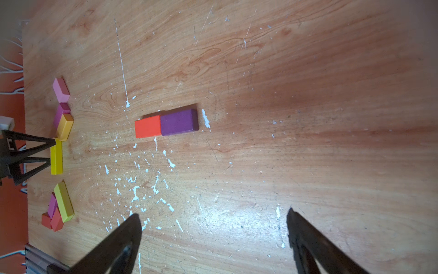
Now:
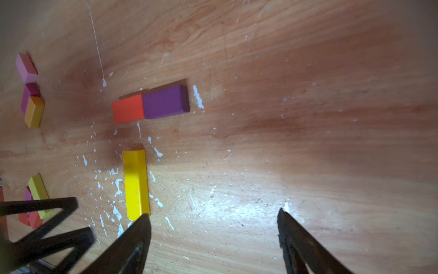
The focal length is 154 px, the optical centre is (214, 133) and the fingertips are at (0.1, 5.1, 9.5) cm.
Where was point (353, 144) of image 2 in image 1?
[327, 159]
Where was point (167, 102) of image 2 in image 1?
[180, 122]
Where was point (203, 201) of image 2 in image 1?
[209, 205]
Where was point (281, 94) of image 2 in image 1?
[271, 118]
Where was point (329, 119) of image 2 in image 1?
[308, 139]
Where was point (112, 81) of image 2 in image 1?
[134, 103]
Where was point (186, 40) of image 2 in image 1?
[196, 73]
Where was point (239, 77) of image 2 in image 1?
[239, 104]
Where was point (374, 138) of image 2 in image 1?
[342, 154]
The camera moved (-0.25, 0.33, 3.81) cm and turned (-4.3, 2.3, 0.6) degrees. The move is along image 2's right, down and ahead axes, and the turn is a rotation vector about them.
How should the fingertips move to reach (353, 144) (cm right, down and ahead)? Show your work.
In image 1: (327, 159)
Lens distortion: small
With the camera's turn undone = (327, 159) rotated by (4.3, -2.3, -0.6) degrees = (317, 146)
Disparity in x = 317 - 353 = -36 px
Pixels from centre = 317 - 214 = 103 px
Depth = (focal length * move right - pixels from centre * move ahead) / disparity = (154 * (-0.25) - 103 * 3.81) / (-36) = (-38.5 - 392.43) / (-36) = -430.93 / (-36) = 12.0 cm
Right of the camera = (x - centre x) * depth / focal length = (353 - 214) * 12.0 / 154 = 10.8 cm
Down from the camera = (y - centre y) * depth / focal length = (144 - 133) * 12.0 / 154 = 0.9 cm
From the fingertips = (right, down, depth) - fingertips = (10.8, 0.9, 12.0) - (0.1, 5.1, 9.5) = (10.7, -4.2, 2.5) cm
Between the fingers? no
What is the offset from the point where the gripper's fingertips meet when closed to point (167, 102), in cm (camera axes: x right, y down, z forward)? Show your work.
In image 1: (180, 122)
Lens distortion: small, but non-square pixels can throw off triangulation
Depth ~ 17.7 cm
Right of the camera ~ -5.4 cm
Down from the camera ~ -3.3 cm
From the fingertips = (right, down, depth) - fingertips = (-5.4, -3.3, 17.7) - (0.1, 5.1, 9.5) = (-5.5, -8.4, 8.2) cm
Between the fingers? no
